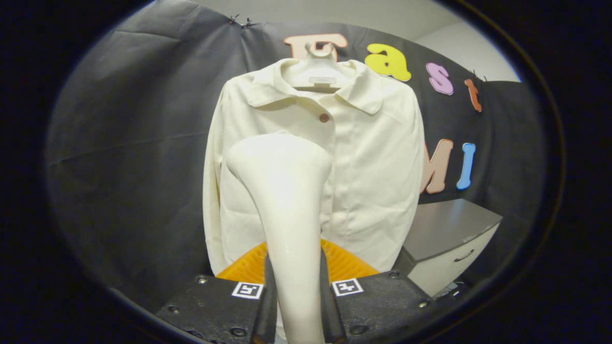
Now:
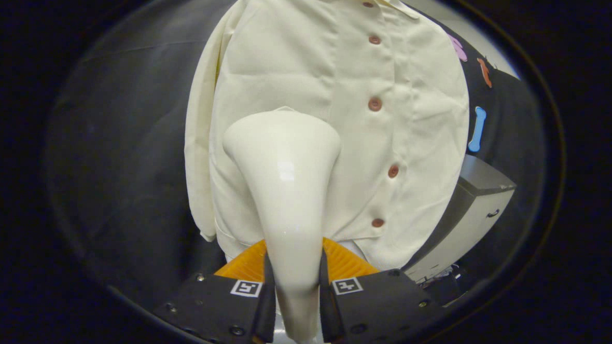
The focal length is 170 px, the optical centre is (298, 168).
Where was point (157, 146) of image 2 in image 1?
[182, 226]
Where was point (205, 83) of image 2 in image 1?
[213, 205]
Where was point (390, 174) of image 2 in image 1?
hidden
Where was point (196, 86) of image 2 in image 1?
[208, 206]
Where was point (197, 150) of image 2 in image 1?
[216, 243]
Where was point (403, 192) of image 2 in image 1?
hidden
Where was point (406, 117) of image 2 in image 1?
[344, 231]
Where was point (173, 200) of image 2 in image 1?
[197, 261]
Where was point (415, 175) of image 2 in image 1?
hidden
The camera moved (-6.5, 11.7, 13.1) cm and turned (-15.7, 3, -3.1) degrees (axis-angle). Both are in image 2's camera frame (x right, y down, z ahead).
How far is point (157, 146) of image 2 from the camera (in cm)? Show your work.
In image 1: (182, 226)
Lens distortion: too large to triangulate
Estimated depth ≈ 25.4 cm
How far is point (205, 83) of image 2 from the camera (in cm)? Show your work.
In image 1: (213, 205)
Lens distortion: too large to triangulate
Estimated depth ≈ 16.7 cm
